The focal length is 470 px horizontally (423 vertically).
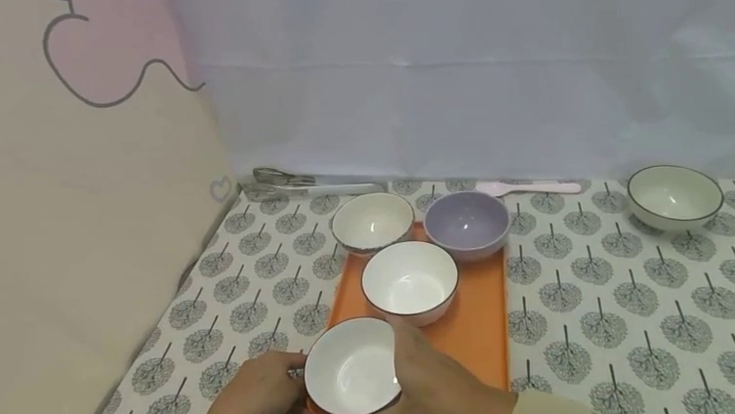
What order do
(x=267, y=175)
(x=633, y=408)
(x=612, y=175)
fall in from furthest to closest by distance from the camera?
(x=267, y=175) > (x=612, y=175) > (x=633, y=408)

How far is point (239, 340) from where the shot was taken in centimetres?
61.3

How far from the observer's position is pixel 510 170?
71.1cm

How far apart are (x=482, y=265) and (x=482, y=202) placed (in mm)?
92

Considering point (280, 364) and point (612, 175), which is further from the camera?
point (612, 175)

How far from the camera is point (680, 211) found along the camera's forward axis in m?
0.578

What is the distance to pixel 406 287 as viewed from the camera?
0.593m

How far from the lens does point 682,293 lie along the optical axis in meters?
0.521

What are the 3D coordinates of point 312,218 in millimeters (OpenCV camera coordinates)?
(-85, 19, 748)

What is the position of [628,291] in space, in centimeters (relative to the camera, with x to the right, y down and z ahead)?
(31.3, 11.4, 53.7)

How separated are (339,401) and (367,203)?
28.6 centimetres

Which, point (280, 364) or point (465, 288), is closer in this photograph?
point (280, 364)

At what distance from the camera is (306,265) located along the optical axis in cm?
68.0

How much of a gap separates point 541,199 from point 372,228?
25.6cm

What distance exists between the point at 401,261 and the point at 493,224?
0.435 ft

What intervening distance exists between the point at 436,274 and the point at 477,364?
129 millimetres

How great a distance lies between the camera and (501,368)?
19.81 inches

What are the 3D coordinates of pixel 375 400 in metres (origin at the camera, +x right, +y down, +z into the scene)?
(0.009, 0.206, 0.466)

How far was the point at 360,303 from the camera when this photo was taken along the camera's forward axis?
1.944 ft

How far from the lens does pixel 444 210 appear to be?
0.625 m

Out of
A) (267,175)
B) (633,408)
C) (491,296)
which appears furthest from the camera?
(267,175)

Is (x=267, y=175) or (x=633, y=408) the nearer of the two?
(x=633, y=408)

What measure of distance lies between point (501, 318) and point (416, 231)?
16.8cm
